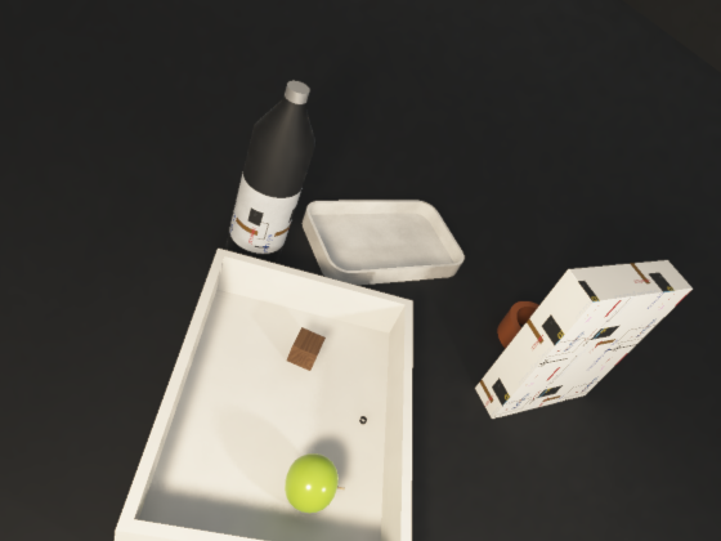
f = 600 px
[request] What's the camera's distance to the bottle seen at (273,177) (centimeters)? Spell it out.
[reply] eighty-four centimetres
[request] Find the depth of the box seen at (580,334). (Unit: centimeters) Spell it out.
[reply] seventy-nine centimetres
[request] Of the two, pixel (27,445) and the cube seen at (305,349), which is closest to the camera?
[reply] pixel (27,445)
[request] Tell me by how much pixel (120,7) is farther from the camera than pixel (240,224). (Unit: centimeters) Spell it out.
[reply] forty-eight centimetres
